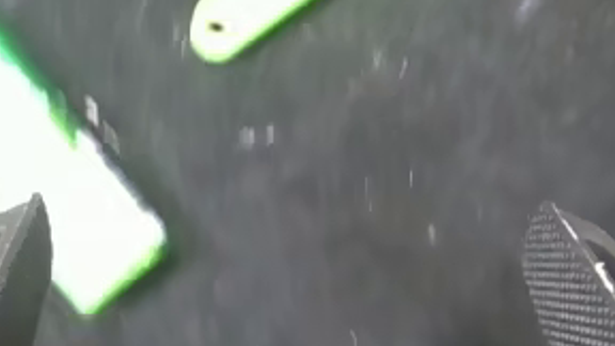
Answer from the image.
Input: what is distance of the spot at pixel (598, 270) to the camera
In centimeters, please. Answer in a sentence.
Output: The depth of the spot at pixel (598, 270) is 11.2 centimeters.
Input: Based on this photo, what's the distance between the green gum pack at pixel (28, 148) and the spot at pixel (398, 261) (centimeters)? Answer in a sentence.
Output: The green gum pack at pixel (28, 148) and the spot at pixel (398, 261) sit about 9.9 centimeters from each other.
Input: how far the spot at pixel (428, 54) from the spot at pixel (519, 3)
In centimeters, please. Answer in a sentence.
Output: The 3D distance between the spot at pixel (428, 54) and the spot at pixel (519, 3) comes to 2.4 centimeters.
